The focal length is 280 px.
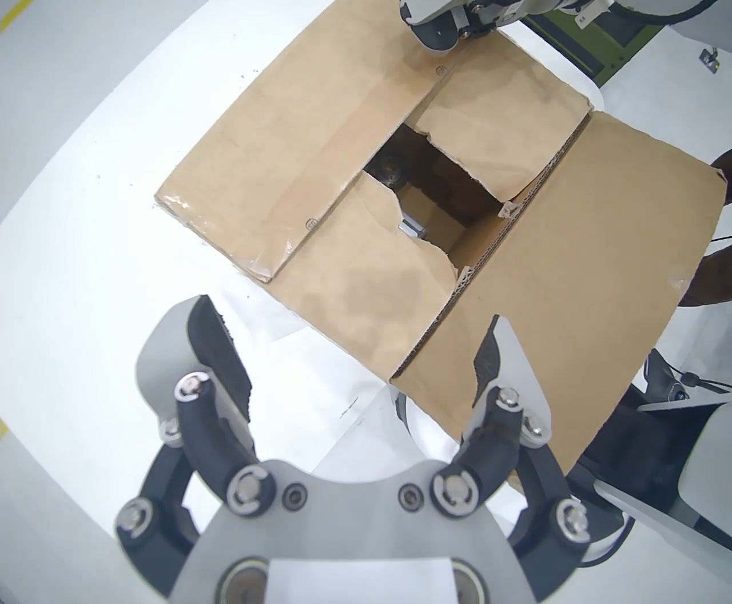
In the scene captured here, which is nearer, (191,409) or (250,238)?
(191,409)

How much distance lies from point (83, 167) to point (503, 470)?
0.595 meters

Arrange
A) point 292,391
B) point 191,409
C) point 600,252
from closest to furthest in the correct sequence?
point 191,409 → point 600,252 → point 292,391

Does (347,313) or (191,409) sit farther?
(347,313)

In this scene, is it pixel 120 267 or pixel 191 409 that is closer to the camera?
pixel 191 409

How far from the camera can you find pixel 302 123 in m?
0.216

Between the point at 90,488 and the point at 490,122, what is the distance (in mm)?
639

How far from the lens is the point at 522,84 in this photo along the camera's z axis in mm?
220

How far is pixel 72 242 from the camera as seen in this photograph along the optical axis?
0.368 meters

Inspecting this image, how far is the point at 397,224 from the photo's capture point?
0.212 m

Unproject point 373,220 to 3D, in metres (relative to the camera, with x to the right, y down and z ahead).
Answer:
(0.014, -0.065, 0.211)

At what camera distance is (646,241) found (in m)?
0.181

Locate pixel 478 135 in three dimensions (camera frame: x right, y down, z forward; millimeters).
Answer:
(102, -139, 218)

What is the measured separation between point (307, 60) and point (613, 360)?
32.6 centimetres

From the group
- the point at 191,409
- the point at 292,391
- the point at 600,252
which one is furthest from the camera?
the point at 292,391

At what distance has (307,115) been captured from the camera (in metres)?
0.216

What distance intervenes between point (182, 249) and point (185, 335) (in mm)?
349

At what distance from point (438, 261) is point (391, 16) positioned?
0.223 m

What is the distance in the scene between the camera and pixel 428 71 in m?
0.220

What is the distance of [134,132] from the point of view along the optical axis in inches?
14.96

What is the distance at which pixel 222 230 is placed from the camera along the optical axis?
20.8cm

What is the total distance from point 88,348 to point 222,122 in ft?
1.199

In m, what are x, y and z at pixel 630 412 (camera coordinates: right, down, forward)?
(0.616, 0.240, 0.566)
